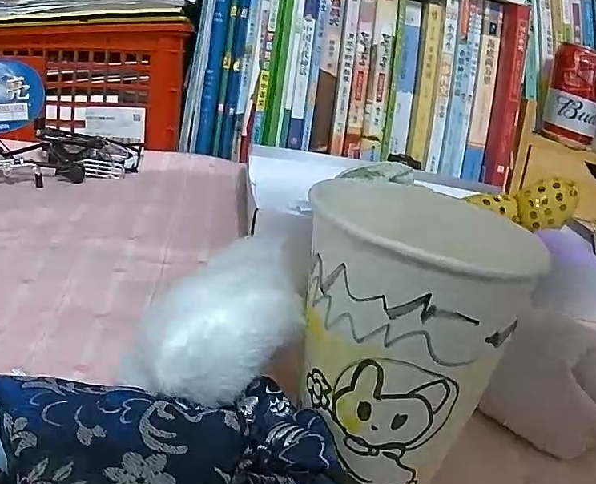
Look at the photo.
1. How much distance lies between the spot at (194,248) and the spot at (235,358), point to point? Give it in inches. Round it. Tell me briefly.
About 8 in, straight-line.
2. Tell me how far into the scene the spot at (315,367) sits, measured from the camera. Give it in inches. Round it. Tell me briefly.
It's 7 in away.
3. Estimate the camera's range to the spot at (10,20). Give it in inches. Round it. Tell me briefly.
I'd say 20 in.
